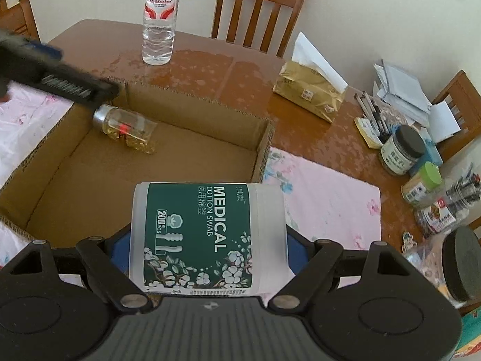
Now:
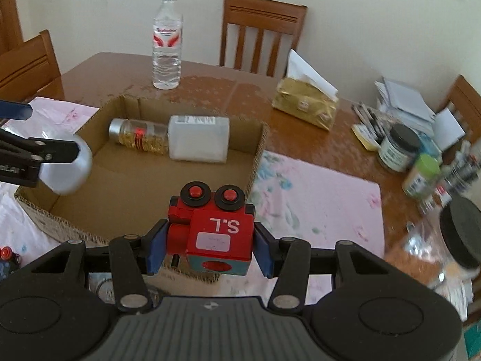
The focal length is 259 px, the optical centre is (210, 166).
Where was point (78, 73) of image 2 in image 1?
[60, 43]
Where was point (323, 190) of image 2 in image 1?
[324, 194]
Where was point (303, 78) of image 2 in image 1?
[310, 65]
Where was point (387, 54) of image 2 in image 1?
[389, 38]
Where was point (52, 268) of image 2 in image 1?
on the gripper
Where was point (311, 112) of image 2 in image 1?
[315, 102]
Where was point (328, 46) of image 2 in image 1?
[329, 22]
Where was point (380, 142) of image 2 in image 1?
[384, 142]
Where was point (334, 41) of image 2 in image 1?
[335, 18]
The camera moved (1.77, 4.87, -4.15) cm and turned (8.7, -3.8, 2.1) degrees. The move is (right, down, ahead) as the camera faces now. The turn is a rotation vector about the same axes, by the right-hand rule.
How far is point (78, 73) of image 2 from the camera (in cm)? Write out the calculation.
In image 1: (60, 43)
Lens distortion: too large to triangulate
Depth ≈ 61.7 cm
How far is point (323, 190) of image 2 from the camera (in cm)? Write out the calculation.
In image 1: (324, 194)
Lens distortion: too large to triangulate
Depth ≈ 37.3 cm
